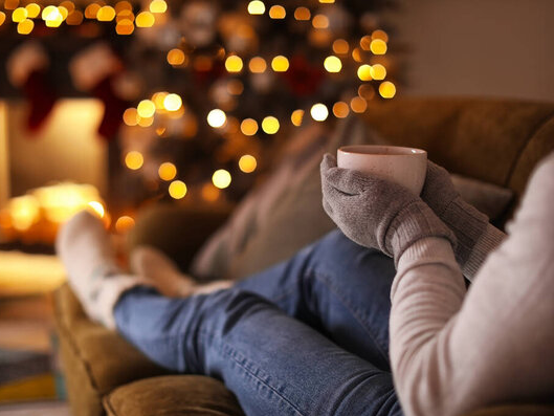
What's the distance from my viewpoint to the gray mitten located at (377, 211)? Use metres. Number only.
1.128
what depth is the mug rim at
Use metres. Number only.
1.218
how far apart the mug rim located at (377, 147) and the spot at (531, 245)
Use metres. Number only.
0.303
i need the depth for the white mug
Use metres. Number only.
1.155
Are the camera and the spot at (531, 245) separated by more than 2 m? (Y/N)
N
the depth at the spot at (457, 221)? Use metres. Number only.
1.182
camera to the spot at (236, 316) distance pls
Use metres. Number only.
1.414
